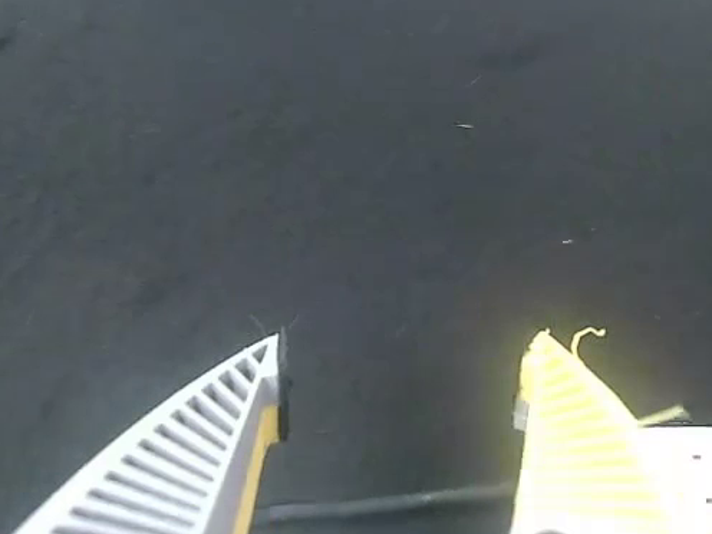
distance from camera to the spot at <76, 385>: 20.8 cm.
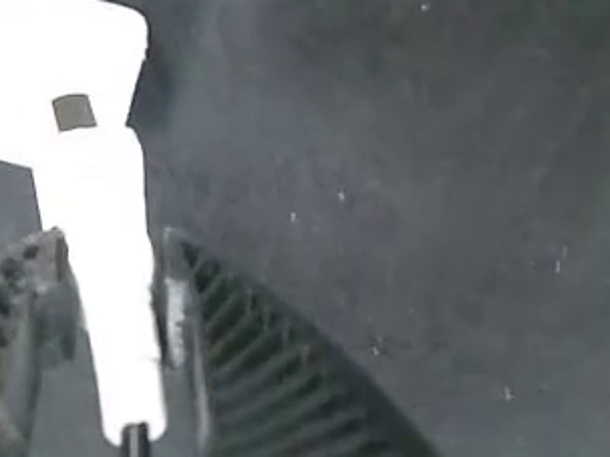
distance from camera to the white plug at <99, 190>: 12.9 cm.
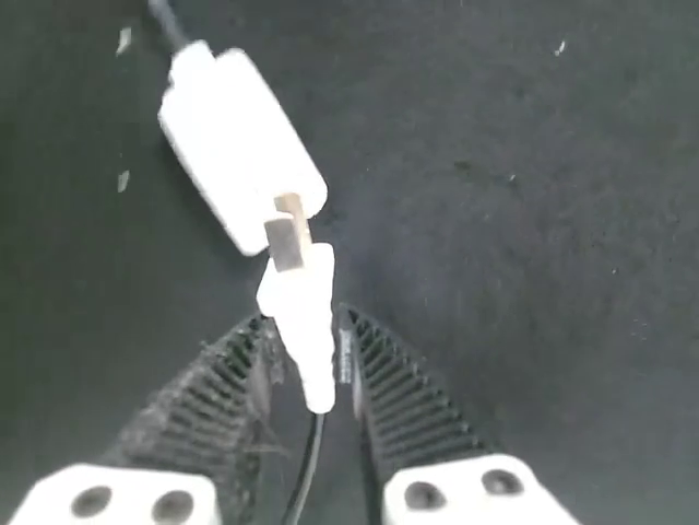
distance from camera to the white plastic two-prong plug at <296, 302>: 12.6 cm.
